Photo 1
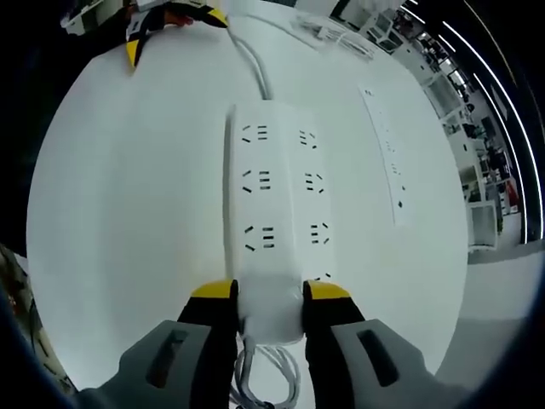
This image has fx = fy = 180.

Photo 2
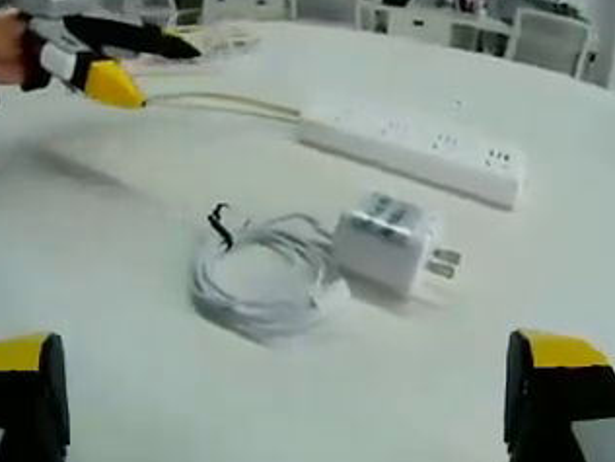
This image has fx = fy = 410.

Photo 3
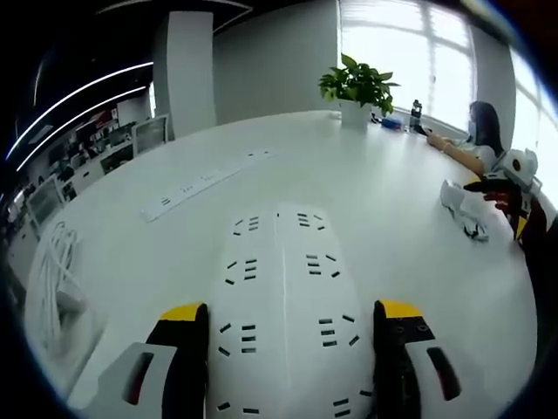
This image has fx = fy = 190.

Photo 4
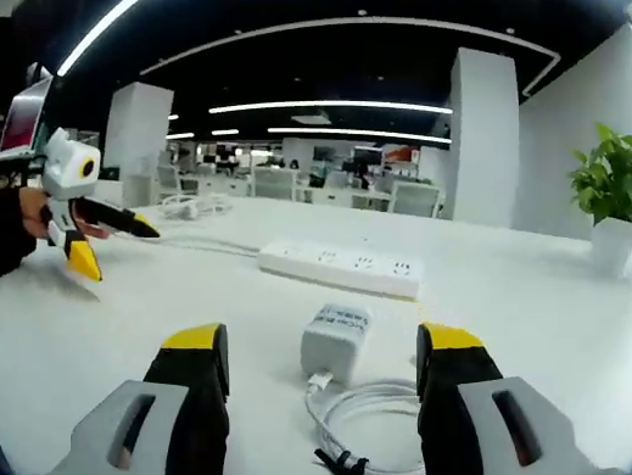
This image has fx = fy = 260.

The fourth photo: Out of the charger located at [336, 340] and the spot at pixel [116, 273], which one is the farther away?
the spot at pixel [116, 273]
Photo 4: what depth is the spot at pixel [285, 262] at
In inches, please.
It's roughly 12.7 inches from the lens.
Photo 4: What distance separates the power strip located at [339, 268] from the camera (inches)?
Maybe 11.8 inches.
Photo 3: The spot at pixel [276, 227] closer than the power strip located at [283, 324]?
no
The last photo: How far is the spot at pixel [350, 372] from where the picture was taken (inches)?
5.6 inches or so.
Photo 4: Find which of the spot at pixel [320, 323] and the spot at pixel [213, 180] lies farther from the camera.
The spot at pixel [213, 180], by depth.
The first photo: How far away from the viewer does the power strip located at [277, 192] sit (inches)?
Roughly 5.6 inches.
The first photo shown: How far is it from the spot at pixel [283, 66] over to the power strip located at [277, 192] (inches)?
Approximately 8.8 inches.
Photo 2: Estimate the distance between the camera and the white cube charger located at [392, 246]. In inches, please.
Somewhere near 8.0 inches.
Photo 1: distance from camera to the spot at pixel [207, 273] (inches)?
About 6.0 inches from the camera.
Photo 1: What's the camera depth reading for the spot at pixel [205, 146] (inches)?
About 6.9 inches.
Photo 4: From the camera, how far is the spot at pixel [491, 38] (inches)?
70.0 inches from the camera.
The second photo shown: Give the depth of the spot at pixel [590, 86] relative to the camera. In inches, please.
30.6 inches from the camera.
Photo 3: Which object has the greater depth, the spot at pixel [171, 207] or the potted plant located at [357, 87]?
The potted plant located at [357, 87] is the more distant one.
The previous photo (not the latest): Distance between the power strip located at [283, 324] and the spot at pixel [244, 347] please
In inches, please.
Looks like 0.9 inches.
